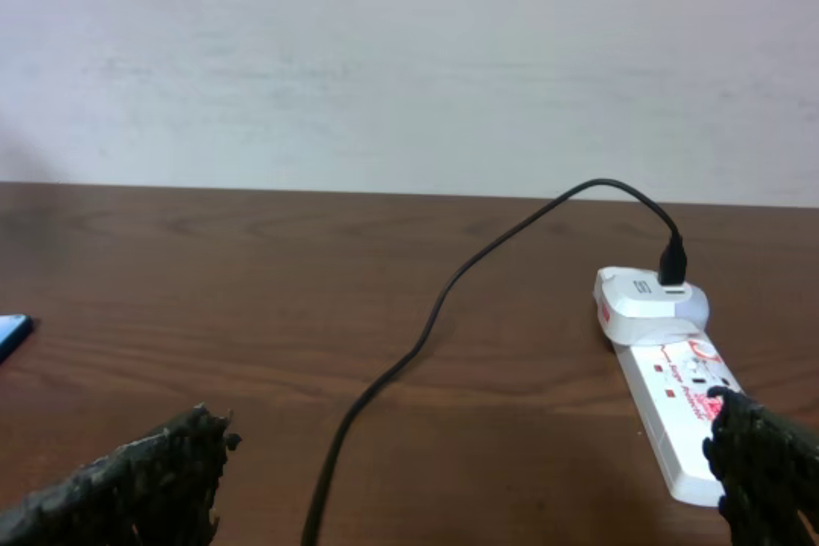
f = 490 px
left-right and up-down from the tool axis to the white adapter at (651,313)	5.2 inches to the right; 3.6 inches down
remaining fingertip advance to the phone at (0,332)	9.4 inches
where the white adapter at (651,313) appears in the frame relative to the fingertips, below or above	above
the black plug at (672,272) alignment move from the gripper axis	5.9 inches to the right; 2.8 inches down
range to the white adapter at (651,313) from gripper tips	10.7 inches
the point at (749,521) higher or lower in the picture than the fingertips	lower
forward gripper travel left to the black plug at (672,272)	9.4 inches
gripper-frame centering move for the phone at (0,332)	13.4 inches to the left; 4.8 inches down
